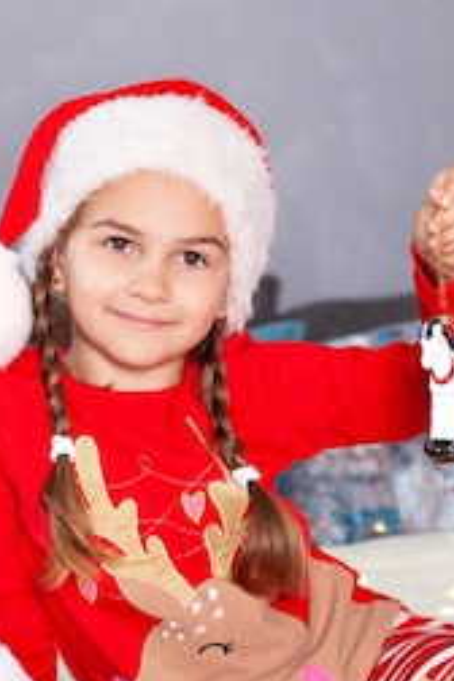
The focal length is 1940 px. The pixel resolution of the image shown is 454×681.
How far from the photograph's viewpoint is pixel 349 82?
306 cm

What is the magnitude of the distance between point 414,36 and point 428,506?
0.86 m

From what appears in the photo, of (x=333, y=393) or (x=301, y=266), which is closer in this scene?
(x=333, y=393)

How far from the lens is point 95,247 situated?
182 centimetres

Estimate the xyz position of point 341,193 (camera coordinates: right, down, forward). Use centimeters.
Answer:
(18, -23, 307)

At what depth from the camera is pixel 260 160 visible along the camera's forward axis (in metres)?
1.91

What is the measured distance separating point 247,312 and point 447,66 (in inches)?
50.8

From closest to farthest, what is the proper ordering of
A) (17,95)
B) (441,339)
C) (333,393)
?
(441,339) < (333,393) < (17,95)

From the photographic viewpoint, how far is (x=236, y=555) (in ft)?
5.86

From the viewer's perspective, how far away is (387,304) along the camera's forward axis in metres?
2.91

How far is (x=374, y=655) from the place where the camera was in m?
1.74

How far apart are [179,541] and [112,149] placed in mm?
377

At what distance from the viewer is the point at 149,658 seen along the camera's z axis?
5.64ft

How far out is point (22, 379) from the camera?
6.04ft

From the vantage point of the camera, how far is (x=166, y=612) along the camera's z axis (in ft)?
5.68

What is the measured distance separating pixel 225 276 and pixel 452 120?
1.34 meters

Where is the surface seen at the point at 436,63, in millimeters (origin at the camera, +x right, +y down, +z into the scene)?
(337, -446, 3110)

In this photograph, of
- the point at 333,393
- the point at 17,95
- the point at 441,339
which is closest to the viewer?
the point at 441,339

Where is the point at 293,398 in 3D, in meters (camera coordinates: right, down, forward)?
(0.06, 0.06, 1.88)

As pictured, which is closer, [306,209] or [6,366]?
[6,366]

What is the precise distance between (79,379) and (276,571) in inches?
11.0

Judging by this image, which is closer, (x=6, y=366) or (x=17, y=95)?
(x=6, y=366)

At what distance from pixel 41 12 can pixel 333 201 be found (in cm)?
55
